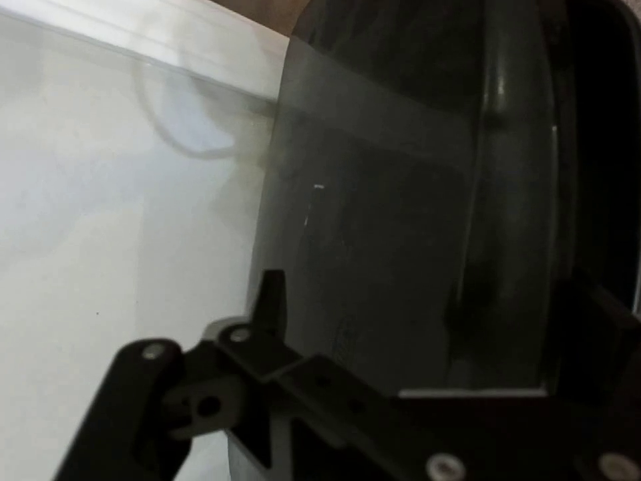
Distance of the pale wall at 65,201 from the lens? (in centimeters)
35.1
Distance of point 146,36 from the lens? (in centimeters)
35.8
Distance of point 334,443 from the lens? (in centimeters)
8.1
Distance of point 80,374 from the lens? (in centimeters)
37.7
